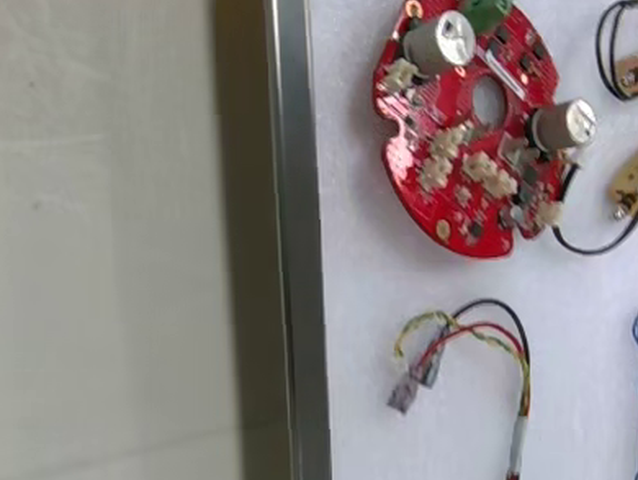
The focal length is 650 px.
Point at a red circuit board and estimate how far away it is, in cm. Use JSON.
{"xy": [465, 217], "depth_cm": 21.6}
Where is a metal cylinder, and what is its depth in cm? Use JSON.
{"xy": [445, 41], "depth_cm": 19.4}
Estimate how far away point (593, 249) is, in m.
0.272
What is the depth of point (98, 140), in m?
0.178
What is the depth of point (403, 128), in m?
0.201
